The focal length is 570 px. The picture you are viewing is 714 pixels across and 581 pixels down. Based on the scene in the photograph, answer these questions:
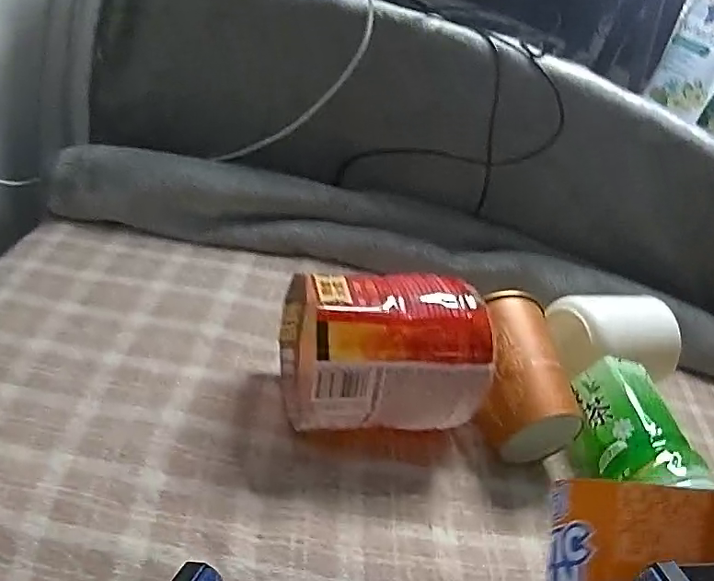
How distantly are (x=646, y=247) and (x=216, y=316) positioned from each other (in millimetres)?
367

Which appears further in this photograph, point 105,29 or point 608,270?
point 608,270

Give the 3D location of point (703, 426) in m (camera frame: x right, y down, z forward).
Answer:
(0.288, 0.103, 0.399)

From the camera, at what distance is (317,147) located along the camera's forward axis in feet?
1.46

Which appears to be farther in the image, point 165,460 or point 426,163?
point 426,163

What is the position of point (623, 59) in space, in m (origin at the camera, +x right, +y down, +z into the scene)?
(0.242, -0.236, 0.474)

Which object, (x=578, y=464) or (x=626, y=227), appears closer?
(x=578, y=464)

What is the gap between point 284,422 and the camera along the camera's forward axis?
295 millimetres

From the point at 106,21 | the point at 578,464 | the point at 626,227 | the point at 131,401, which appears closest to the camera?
the point at 131,401

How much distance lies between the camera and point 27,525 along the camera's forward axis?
202 millimetres

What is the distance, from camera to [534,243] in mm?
467

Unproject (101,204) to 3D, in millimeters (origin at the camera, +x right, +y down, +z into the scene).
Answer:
(-194, -73, 400)

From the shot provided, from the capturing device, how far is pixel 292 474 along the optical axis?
10.51 inches

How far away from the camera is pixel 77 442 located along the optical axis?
24.8cm

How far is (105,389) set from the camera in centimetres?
28.1

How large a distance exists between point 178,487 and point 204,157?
29.3 cm

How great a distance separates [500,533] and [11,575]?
23.7cm

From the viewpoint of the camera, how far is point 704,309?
0.49 m

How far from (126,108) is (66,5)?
11.3 centimetres

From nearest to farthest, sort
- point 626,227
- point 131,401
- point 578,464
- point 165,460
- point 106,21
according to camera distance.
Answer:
point 165,460
point 131,401
point 578,464
point 106,21
point 626,227

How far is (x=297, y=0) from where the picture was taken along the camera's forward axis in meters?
0.39

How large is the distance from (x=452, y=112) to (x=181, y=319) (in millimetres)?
247

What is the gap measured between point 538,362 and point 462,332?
0.06 meters
